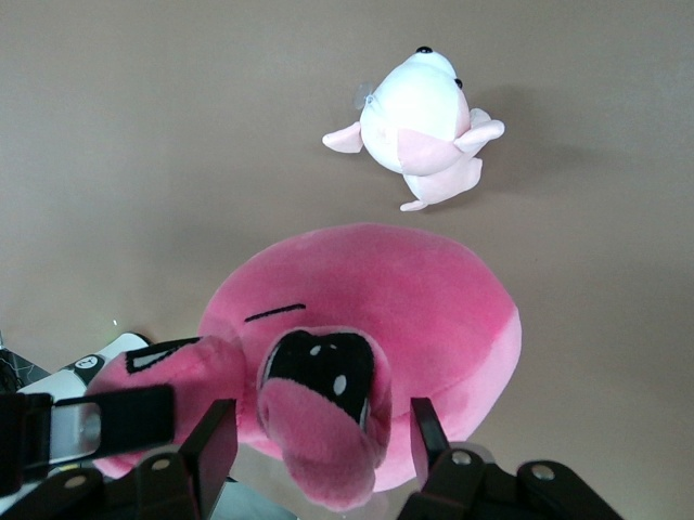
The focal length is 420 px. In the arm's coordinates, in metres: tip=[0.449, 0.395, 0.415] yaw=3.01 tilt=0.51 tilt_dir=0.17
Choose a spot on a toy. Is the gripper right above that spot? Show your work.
Toy: at (418, 127)
Going straight down, the gripper lands at: (339, 396)
Error right in the picture ≈ -0.049 m (measured in the arm's xy plane; from this camera angle, the point appears right of the landing spot)
Error up in the picture ≈ 0.119 m
Picture right, in the arm's axes = (cos(yaw), sin(yaw)) = (cos(3.01), sin(3.01)) = (-0.991, 0.131)
Picture up, in the arm's axes = (-sin(yaw), cos(yaw)) = (-0.131, -0.991)
Move = error right · picture right + error up · picture up = -0.049 · (-0.991, 0.131) + 0.119 · (-0.131, -0.991) = (0.033, -0.124) m
New position = tip + move = (0.449, 0.395) + (0.033, -0.124) = (0.482, 0.271) m
Distance to move = √(0.033² + (-0.124)²) = 0.128 m
Lined up (within 0.02 m)? 0.128 ≥ 0.02, so no
